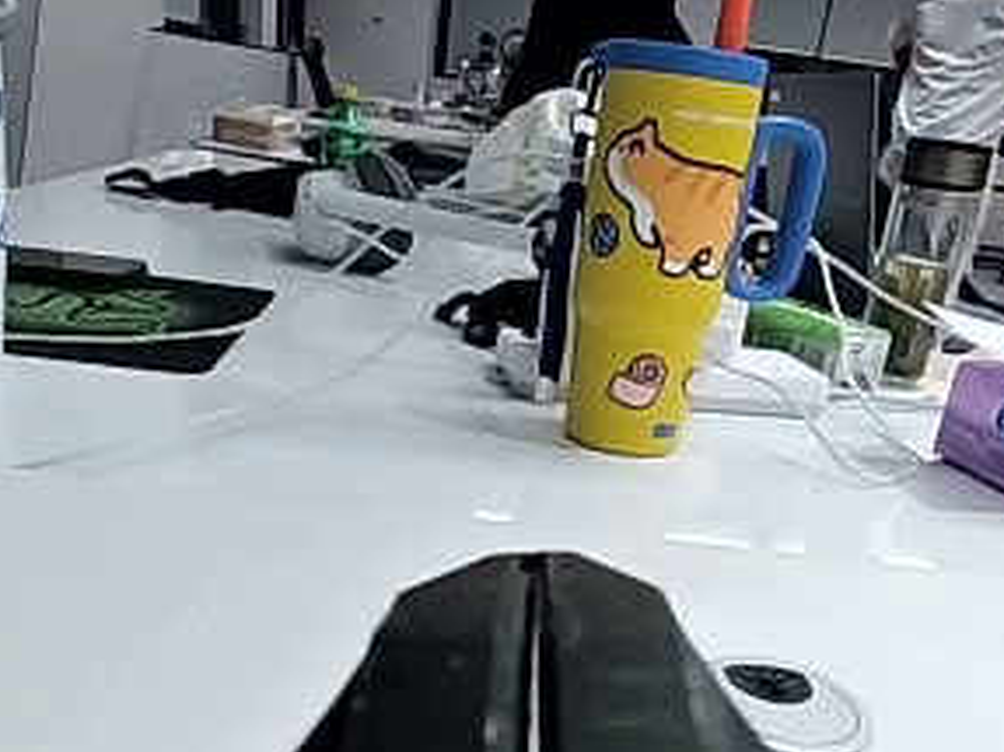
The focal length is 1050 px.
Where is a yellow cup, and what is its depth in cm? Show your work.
Pixel: (680, 148)
Endpoints: (674, 448), (716, 55)
Apparent span = √((716 - 674)² + (448 - 55)²) = 395 px
Actual span ≈ 20.4 cm
Distance from the camera = focal length × actual span / apparent span = 1050 × 20.4 / 395 = 54.2 cm
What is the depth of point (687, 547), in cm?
46.7
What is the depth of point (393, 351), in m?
0.748
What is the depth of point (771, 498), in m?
0.551
